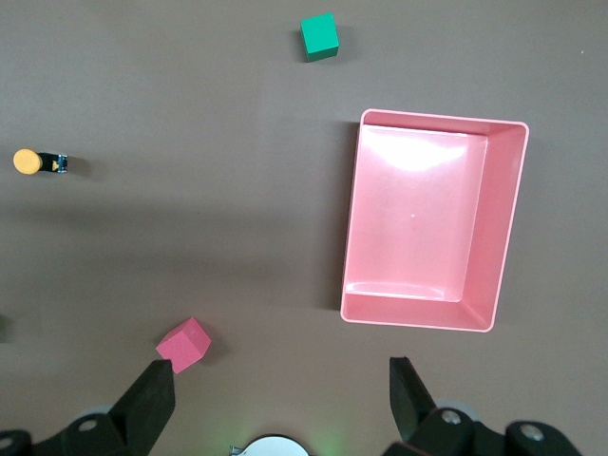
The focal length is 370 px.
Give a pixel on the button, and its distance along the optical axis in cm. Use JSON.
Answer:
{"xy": [39, 163], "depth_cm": 55.2}

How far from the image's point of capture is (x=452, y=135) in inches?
24.31

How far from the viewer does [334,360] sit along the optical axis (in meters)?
0.70

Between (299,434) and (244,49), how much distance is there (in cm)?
72.1

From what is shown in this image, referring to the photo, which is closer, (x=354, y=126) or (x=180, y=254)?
(x=354, y=126)

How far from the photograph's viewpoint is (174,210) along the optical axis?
650 millimetres

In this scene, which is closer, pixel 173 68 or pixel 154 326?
pixel 173 68

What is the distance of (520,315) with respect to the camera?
67.3cm

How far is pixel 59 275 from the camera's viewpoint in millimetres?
677

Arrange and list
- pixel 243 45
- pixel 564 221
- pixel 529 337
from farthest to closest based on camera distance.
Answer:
pixel 529 337 → pixel 564 221 → pixel 243 45

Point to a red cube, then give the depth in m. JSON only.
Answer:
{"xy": [182, 344], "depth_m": 0.628}

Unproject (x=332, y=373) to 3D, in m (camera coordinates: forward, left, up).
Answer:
(0.703, -0.049, -0.277)

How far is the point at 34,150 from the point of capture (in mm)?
634

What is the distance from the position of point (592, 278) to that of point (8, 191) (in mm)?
1060

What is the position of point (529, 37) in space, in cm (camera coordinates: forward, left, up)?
(58.7, -36.0, 31.0)

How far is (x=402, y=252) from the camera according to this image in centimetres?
65.7

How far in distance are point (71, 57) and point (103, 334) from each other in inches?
19.55

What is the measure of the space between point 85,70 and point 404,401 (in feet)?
2.32

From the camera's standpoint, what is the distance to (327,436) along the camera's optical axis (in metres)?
0.73
